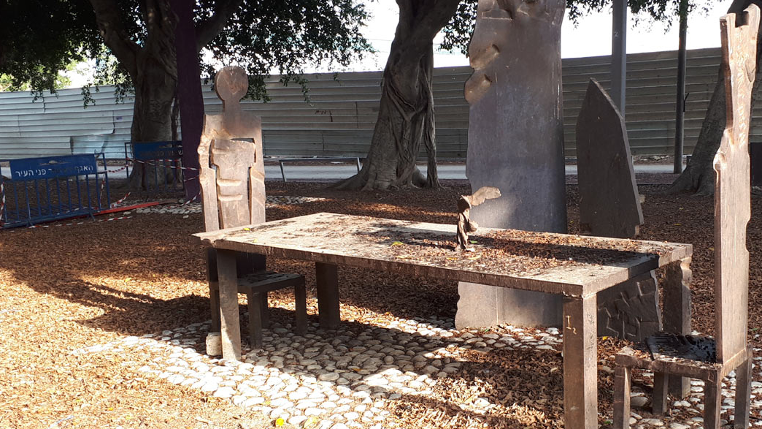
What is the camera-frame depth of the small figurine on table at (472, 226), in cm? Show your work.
Opposite edges: (490, 186), (456, 250)
True size across the line of sight: about 37.4 cm
Size in the image = sqrt((490 - 456)^2 + (250 - 186)^2) = 72 px
Focal length: about 830 px
Depth = focal length * true size / size in the image = 830 * 37.4 / 72 = 431.1 cm
